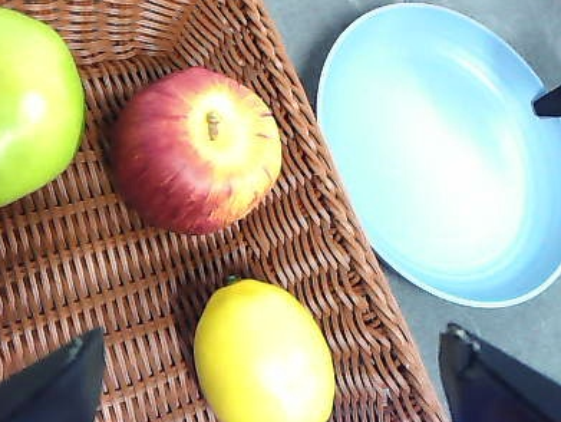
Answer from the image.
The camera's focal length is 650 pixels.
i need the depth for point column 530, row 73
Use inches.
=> About 18.2 inches.
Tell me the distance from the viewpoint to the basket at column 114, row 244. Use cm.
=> About 31.0 centimetres.
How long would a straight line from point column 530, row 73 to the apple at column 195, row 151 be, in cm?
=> About 29.6 centimetres.
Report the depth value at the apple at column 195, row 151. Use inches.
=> About 10.5 inches.
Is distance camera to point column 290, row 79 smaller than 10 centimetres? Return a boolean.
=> False
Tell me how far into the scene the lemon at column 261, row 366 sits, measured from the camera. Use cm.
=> About 26.6 centimetres.
